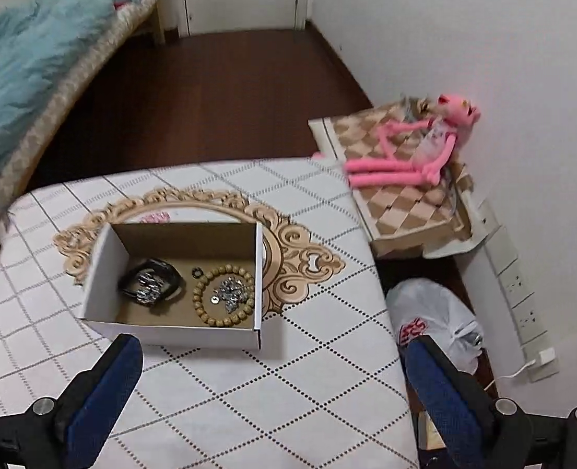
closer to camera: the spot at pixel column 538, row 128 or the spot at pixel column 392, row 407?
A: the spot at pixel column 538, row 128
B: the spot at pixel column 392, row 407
B
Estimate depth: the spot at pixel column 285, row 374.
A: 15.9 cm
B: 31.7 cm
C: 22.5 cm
B
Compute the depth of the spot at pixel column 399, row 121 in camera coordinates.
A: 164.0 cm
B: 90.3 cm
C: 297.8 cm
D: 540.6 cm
B
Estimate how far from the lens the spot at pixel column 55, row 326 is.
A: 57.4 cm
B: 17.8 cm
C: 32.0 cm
C
